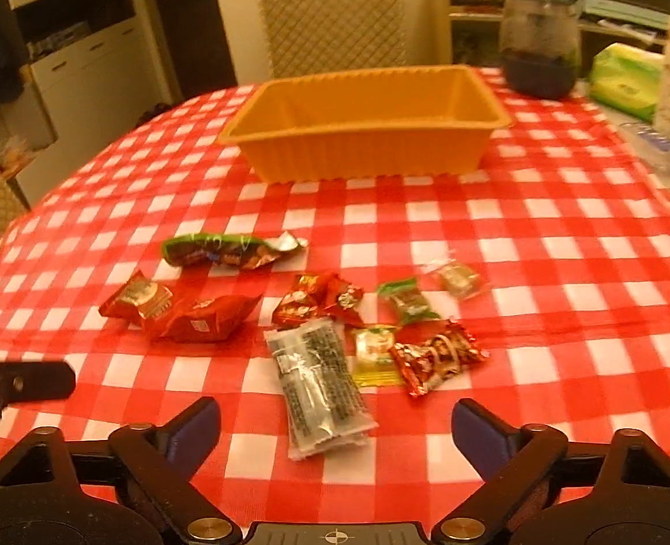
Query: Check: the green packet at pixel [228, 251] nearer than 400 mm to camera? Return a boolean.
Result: true
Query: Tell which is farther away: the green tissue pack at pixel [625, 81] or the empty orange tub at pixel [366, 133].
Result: green tissue pack
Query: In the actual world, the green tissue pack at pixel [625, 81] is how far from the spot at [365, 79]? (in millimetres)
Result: 411
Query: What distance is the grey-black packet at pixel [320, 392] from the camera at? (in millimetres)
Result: 227
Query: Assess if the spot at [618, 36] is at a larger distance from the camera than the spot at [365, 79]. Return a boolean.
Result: true
